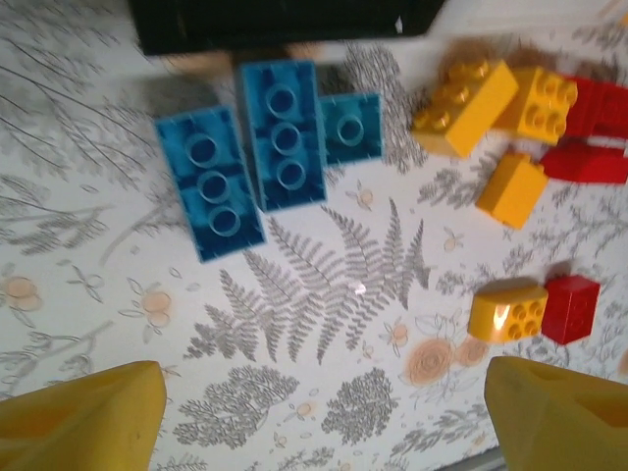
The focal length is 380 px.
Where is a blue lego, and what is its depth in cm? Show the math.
Location: (201, 146)
Opposite edges: (191, 112), (235, 251)
Size in the image = sqrt((235 - 191)^2 + (251 - 112)^2) = 146 px
Physical size: about 6.2 cm
Distance = focal length * physical size / size in the image = 380 * 6.2 / 146 = 16.1 cm
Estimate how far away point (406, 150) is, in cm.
22.0
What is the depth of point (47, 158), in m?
0.159
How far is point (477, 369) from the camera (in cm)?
30.2
